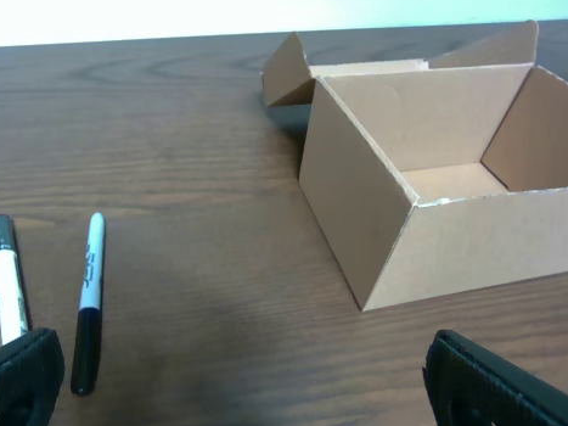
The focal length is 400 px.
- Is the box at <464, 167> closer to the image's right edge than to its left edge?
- yes
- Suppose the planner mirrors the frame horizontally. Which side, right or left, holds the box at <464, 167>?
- left
